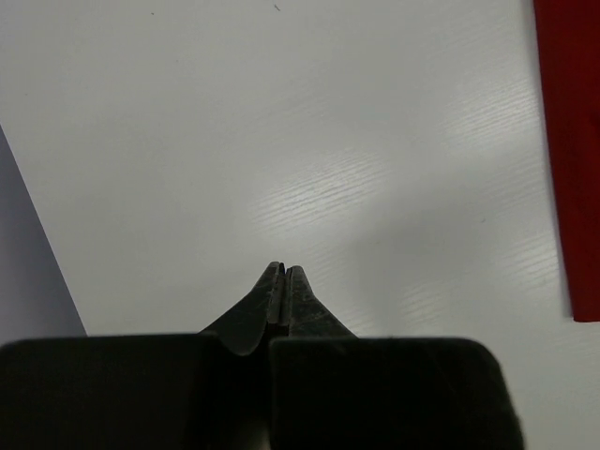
Input: What depth would a depth sensor at the camera report for the spot at pixel (476, 66)? Tell me briefly.
Output: Around 262 millimeters.
Input: What depth would a depth sensor at the camera report for the spot at pixel (97, 188)? Tell me briefly.
Output: Around 327 millimeters.
Input: What depth would a depth sensor at the camera report for the spot at pixel (531, 345)? Tell me briefly.
Output: Around 270 millimeters.
Input: What depth would a depth sensor at the camera report for the spot at pixel (437, 220)? Tell me briefly.
Output: Around 276 millimeters.
